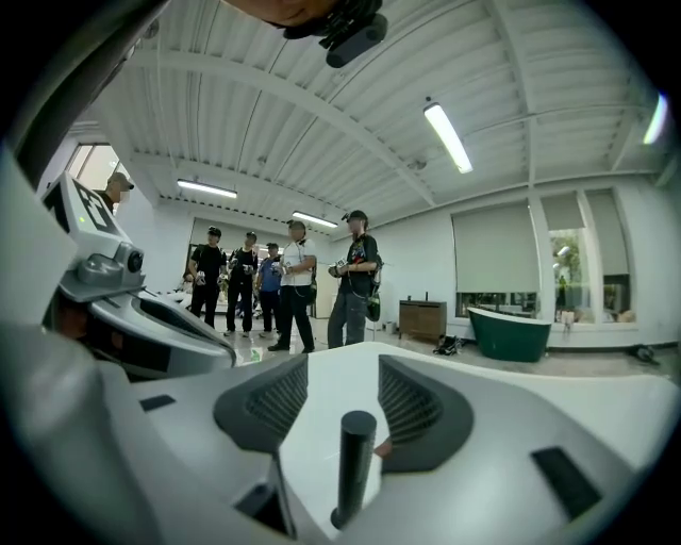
In camera coordinates, the spot at (x=408, y=321) has a depth of 2.85 meters.
As far as I can tell, the spot at (x=470, y=358) is 1.77 meters from the camera.
The distance from the camera to the spot at (x=460, y=209) comes out to 2.79 meters.
Comparing the spot at (x=369, y=219) with the spot at (x=435, y=258), the object at greater depth is the spot at (x=369, y=219).
The distance from the camera to the spot at (x=250, y=158) is 2.10 meters.
